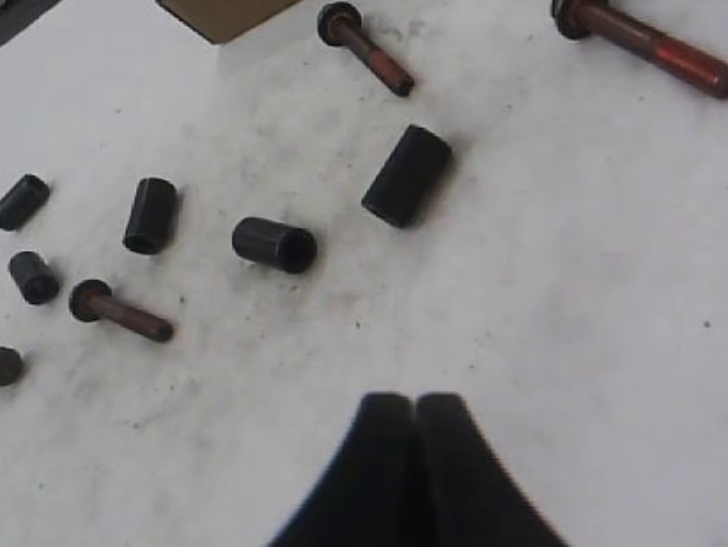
how far is point (250, 4) from point (179, 494) in real life
(A) 19 in
(B) 10 in
(C) 3 in
(D) 5 in
Answer: (B)
What's the length of the vector from point (496, 46) to point (714, 353)?
(A) 3 in
(B) 6 in
Answer: (B)
How much distance separates the camera from point (599, 443)?
(A) 2 in
(B) 9 in
(C) 3 in
(D) 6 in
Answer: (B)
Is point (250, 4) out past 40 in from the camera?
(A) Yes
(B) No
Answer: (B)
What is the Euclidean distance between point (160, 211) and point (23, 264)?
(A) 2 in
(B) 4 in
Answer: (B)
What distance separates point (179, 494) from the camera?
(A) 57 in
(B) 13 in
(C) 120 in
(D) 27 in
Answer: (B)
Give the depth of point (714, 353) relative to the camera.
(A) 13 in
(B) 34 in
(C) 21 in
(D) 8 in
Answer: (D)
